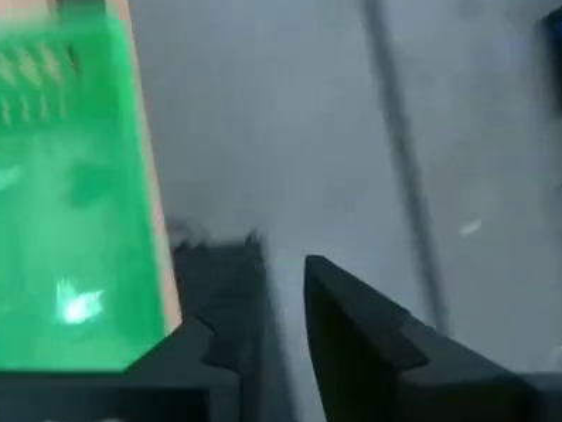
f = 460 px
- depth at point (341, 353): 0.08 metres.
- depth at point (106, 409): 0.03 metres.
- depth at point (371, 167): 1.40 metres.
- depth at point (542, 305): 1.73 metres.
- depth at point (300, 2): 1.31 metres.
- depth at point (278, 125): 1.20 metres.
